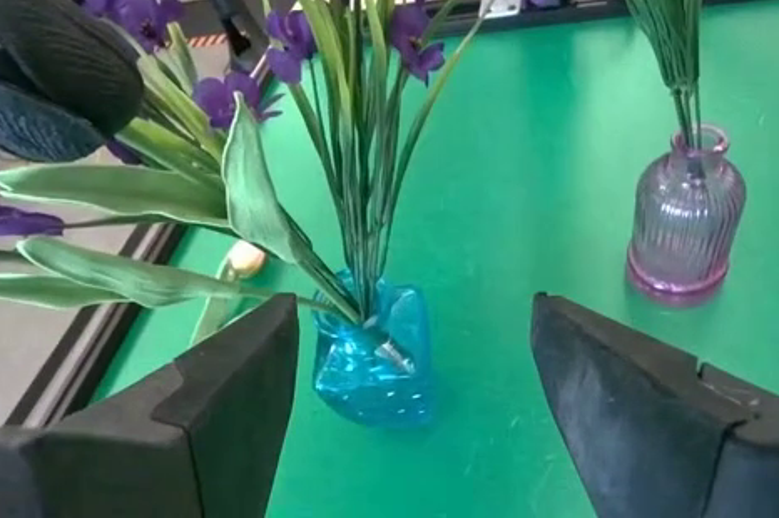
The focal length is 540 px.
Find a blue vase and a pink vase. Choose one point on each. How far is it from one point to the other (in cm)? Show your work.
Blue vase: at (366, 360), depth ≈ 30.4 cm
Pink vase: at (682, 226), depth ≈ 32.6 cm
Gap in the image plane ≈ 20.5 cm
Depth gap = 32.6 - 30.4 = 2.2 cm
Distance = sqrt(gap in the image plane^2 + depth gap^2) = sqrt(20.5^2 + 2.2^2) = 20.6 cm
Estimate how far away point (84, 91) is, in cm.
10.8
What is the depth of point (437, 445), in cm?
35.7
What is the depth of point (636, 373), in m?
0.072
